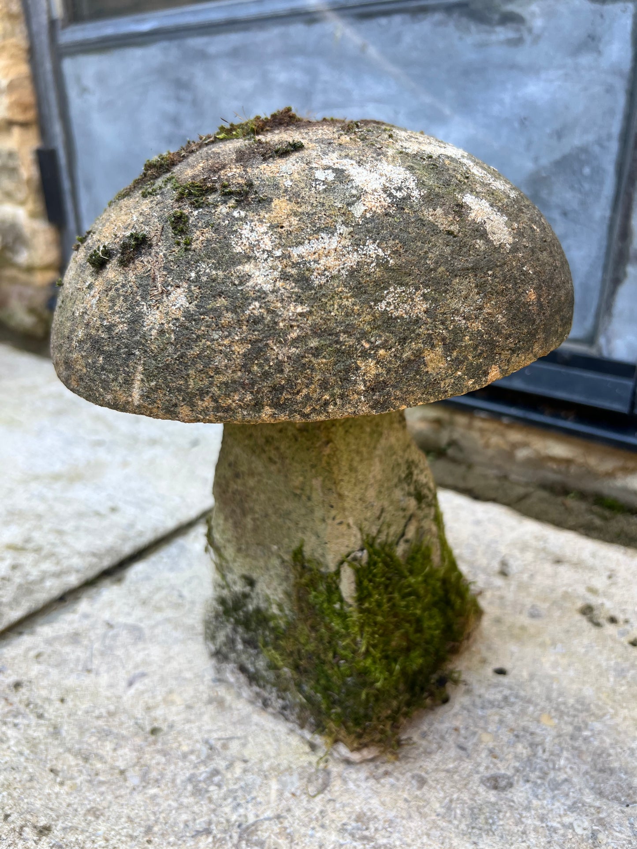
Identify the one closer to the camera: the spot at pixel 355,302 or the mushroom stem. Answer in a sentence. -> The spot at pixel 355,302 is closest.
Identify the one closer to the camera: the stone mushroom sculpture or the spot at pixel 91,717. Answer in a sentence. -> The stone mushroom sculpture is closest.
Identify the one closer to the camera: the spot at pixel 200,295 or the spot at pixel 610,294. Answer in a sentence. -> The spot at pixel 200,295 is closest.
Can you measure the spot at pixel 610,294 to the stone mushroom sculpture at 317,383? Tell me briefly. -> About 57.0 centimetres, straight-line.
What is the Euclidean distance between the spot at pixel 355,302 and the mushroom stem at 331,567? Tell me briefly. -> Roughly 25.3 centimetres in a straight line.
Can you measure the spot at pixel 91,717 to the spot at pixel 200,295? Tell me briefly. -> Best guess: 40.9 centimetres.
